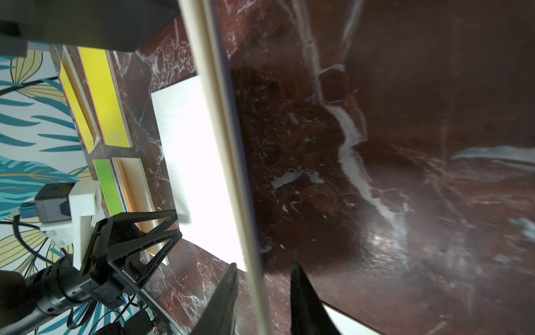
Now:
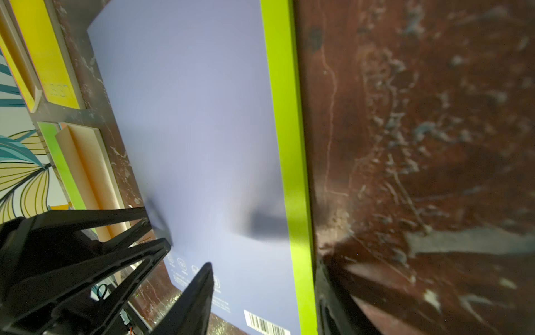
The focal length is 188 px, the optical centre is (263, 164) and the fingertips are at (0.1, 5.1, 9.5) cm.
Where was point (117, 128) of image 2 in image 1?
[154, 156]
